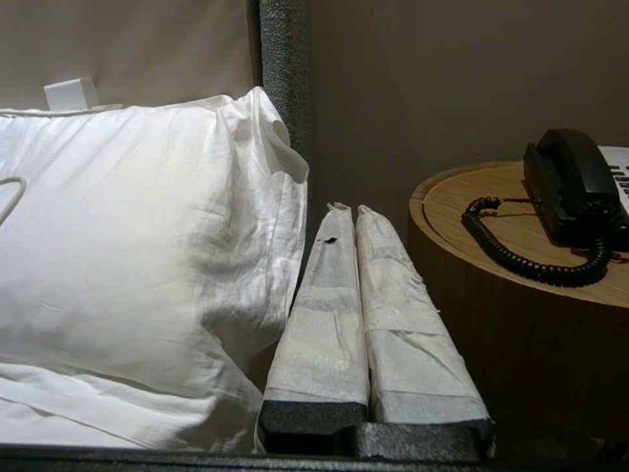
Where along the depth axis is point [626, 153], counting from the camera?

approximately 53.4 centimetres

For this image, is point [263, 145] less than 100 centimetres away from the camera? (yes/no)

yes

Point [468, 337] and point [223, 48]: how much farther off is the second one?

approximately 13.5 centimetres

Point [525, 413] or point [88, 299], which one's closer?

point [88, 299]

Along the viewing direction, how far away is point [146, 173]?

approximately 41.7 centimetres

Quick check: how far is point [223, 48] from point [525, 413]?

approximately 55.6 centimetres

